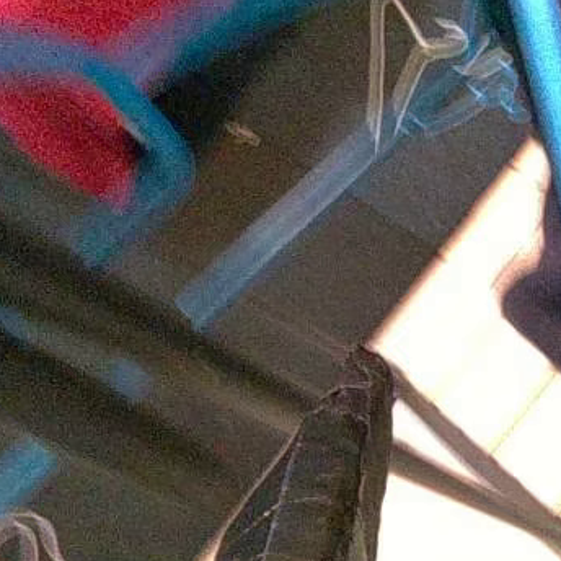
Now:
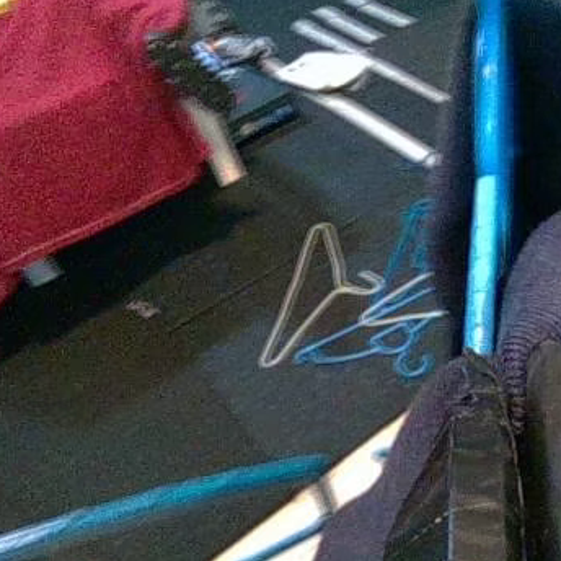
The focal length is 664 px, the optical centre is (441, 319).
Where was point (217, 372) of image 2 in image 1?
[335, 166]
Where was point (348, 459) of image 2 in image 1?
[485, 204]
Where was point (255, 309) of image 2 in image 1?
[347, 95]
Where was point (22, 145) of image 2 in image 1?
out of view
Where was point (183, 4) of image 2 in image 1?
out of view
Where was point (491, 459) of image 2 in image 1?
on the gripper
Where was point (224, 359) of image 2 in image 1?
[337, 152]
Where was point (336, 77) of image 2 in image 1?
out of view
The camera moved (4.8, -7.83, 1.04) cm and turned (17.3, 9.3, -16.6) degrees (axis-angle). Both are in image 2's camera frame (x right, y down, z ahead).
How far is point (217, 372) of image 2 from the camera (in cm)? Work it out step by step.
Match in image 1: (335, 166)
Lens distortion: small
Corrected for the turn = (335, 166) rotated by (-17.3, -9.3, 16.6) degrees = (247, 325)
Shift in y = 325 - 372 = -47 px
Pixels from centre = 325 - 319 = 6 px
Depth = (focal length * move down - pixels from centre * move ahead) / shift = (664 * (-7.83) - 6 * 1.04) / (-47) = (-5199.12 - 6.24) / (-47) = -5205.36 / (-47) = 110.8 cm
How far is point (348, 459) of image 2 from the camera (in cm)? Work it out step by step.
Match in image 1: (485, 204)
Lens distortion: small
Corrected for the turn = (485, 204) rotated by (-17.3, -9.3, 16.6) degrees = (380, 405)
Shift in y = 405 - 459 = -54 px
Pixels from centre = 405 - 319 = 86 px
Depth = (focal length * move down - pixels from centre * move ahead) / shift = (664 * (-7.83) - 86 * 1.04) / (-54) = (-5199.12 - 89.44) / (-54) = -5288.56 / (-54) = 97.9 cm
